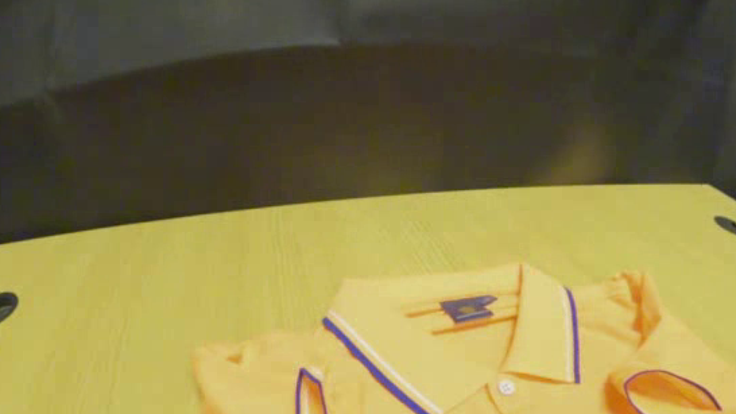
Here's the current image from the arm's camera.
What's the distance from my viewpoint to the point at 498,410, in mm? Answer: 208 mm
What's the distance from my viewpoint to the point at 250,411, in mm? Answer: 191 mm
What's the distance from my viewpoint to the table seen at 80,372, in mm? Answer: 228 mm
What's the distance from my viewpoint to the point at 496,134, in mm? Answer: 492 mm
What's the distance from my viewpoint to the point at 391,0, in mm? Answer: 396 mm
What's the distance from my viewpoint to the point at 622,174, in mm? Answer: 559 mm
